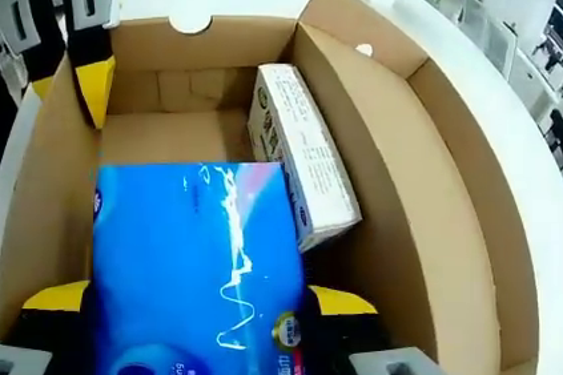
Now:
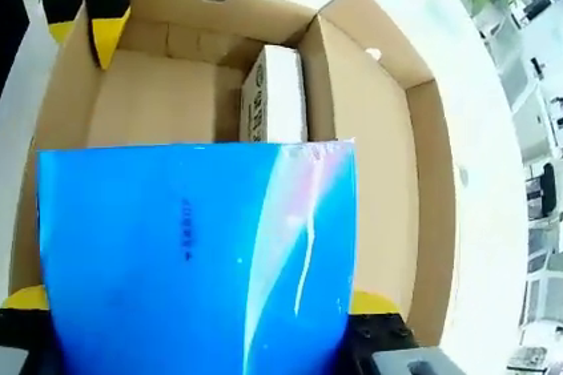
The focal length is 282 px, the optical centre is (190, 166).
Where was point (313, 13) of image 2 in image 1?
[294, 22]
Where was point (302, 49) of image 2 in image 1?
[297, 61]
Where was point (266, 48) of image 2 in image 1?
[261, 68]
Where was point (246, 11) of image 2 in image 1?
[230, 37]
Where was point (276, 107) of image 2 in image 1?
[288, 117]
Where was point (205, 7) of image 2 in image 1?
[188, 44]
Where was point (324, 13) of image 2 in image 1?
[304, 20]
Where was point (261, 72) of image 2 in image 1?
[263, 93]
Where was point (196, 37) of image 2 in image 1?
[187, 82]
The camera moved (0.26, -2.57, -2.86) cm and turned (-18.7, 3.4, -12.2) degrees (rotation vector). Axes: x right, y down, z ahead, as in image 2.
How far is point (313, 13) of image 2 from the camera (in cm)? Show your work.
In image 1: (294, 22)
Lens distortion: too large to triangulate
Depth by eye ≈ 16.3 cm
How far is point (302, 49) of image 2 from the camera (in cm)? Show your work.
In image 1: (297, 61)
Lens distortion: too large to triangulate
Depth by eye ≈ 17.9 cm
